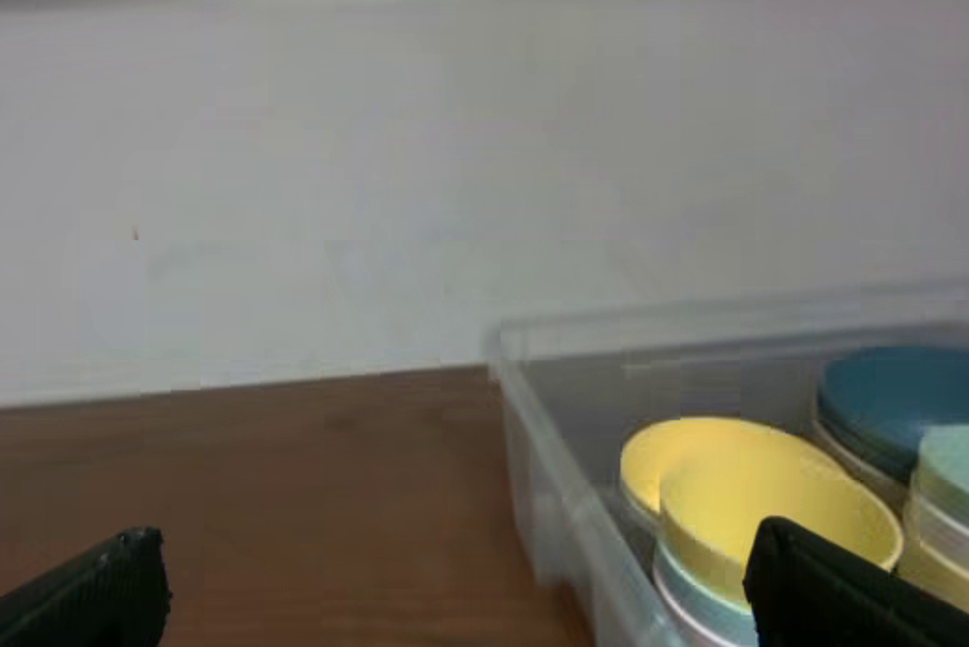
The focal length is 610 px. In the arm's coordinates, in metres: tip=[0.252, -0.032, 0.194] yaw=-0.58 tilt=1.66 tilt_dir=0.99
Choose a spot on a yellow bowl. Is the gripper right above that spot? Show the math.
Yellow bowl: at (737, 488)
Going straight down, the gripper lands: below the image
Gap right in the image: about 0.114 m
Gap up in the image: about 0.125 m
Image right, in the arm's axes = (cos(yaw), sin(yaw)) = (cos(-0.58), sin(-0.58)) = (0.836, -0.548)
Image up, in the arm's axes = (-sin(yaw), cos(yaw)) = (0.548, 0.836)
Move = gap right * image right + gap up * image up = 0.114 * (0.836, -0.548) + 0.125 * (0.548, 0.836) = (0.164, 0.042) m
New position = tip + move = (0.252, -0.032) + (0.164, 0.042) = (0.416, 0.010) m
Distance to move = sqrt(0.164^2 + 0.042^2) = 0.169 m
Lined up (within 0.02 m)? 0.169 >= 0.02, so no
